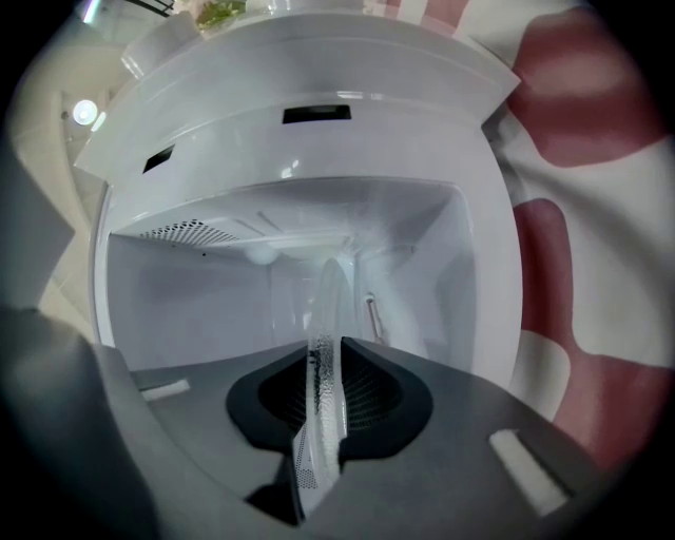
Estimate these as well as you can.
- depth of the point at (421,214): 9 centimetres
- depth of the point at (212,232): 9 centimetres
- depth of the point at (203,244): 11 centimetres
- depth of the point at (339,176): 4 centimetres
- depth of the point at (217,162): 4 centimetres
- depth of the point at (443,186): 5 centimetres
